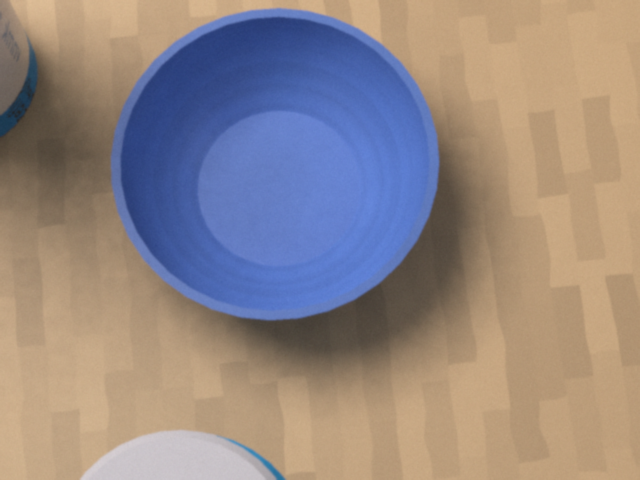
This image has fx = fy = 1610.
(1) I'd like the distance from the camera to the bowl at pixel (274, 164). (Unit: cm)
Solution: 53.4
(2) The spot at pixel (318, 218) is how far from the camera (cm)?
Solution: 52.8
(3) Depth estimate for the spot at pixel (32, 2), please. (Unit: cm)
Solution: 55.6
(4) Report the point-to-point distance between the spot at pixel (619, 207) and the bowl at pixel (274, 164). (Unit: cm)
Solution: 11.5
